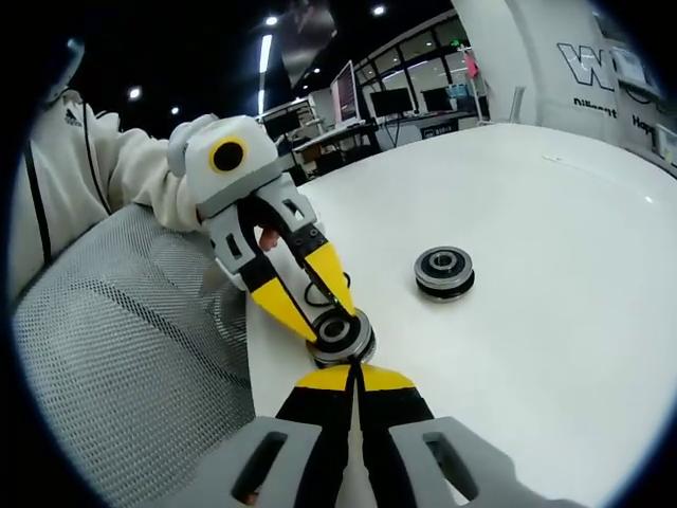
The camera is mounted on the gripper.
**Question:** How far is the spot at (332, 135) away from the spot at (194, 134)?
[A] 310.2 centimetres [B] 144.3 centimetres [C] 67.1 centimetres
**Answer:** [C]

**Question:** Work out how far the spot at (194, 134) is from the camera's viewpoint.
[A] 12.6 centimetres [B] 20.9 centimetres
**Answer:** [A]

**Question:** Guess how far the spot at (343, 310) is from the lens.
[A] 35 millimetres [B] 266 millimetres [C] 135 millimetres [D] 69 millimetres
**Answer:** [C]

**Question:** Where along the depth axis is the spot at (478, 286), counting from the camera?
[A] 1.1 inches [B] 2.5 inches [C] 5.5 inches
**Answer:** [C]

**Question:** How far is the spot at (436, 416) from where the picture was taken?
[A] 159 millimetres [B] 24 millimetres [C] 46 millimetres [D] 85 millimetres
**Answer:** [D]

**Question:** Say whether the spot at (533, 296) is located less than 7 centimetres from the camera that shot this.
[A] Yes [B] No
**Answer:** [B]

